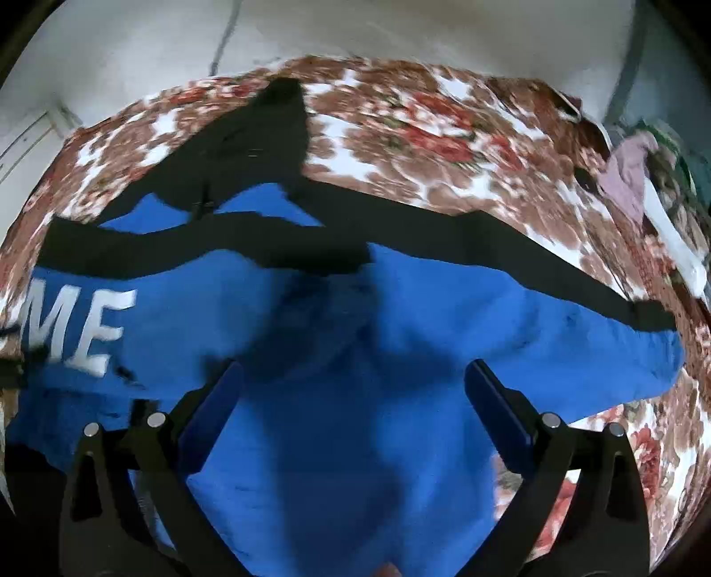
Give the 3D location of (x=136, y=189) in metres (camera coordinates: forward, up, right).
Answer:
(0.280, 0.144, -0.316)

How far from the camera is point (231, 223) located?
245 millimetres

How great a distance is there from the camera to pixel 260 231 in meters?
0.240

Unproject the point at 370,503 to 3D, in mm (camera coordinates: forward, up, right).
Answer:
(136, -137, 9)

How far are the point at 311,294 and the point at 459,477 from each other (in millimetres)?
177

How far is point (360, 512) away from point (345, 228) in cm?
23.9

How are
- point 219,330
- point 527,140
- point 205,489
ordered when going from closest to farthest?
point 205,489
point 219,330
point 527,140

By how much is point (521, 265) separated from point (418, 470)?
0.736ft

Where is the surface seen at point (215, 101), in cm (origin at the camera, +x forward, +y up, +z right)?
(49.7, 47.0, -35.1)

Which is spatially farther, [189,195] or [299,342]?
[189,195]

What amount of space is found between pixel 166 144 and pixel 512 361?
26.59 inches

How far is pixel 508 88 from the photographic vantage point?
0.541m

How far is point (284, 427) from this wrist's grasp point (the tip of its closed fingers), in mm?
81

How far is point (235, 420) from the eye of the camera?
0.526ft

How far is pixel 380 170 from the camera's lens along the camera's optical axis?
36.7 cm

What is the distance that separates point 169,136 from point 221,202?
38.2 cm

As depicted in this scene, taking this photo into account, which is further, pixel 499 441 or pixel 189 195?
pixel 189 195

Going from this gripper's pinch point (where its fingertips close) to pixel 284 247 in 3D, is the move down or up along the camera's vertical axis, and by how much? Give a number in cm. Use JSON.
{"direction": "up", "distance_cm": 7.3}

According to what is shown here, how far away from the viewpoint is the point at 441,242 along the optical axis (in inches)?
10.50

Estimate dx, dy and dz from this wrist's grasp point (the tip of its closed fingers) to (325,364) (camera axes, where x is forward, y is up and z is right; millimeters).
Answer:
(59, -16, -22)

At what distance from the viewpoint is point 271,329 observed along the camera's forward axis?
0.648 ft

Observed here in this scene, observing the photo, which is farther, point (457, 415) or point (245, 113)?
point (245, 113)

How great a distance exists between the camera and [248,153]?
11.81 inches

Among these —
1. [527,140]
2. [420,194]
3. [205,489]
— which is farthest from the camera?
[527,140]

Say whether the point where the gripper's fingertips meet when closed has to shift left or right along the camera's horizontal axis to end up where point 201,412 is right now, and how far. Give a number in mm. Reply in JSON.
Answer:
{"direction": "left", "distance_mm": 52}

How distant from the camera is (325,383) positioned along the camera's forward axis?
181mm

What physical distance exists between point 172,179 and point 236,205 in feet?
0.440
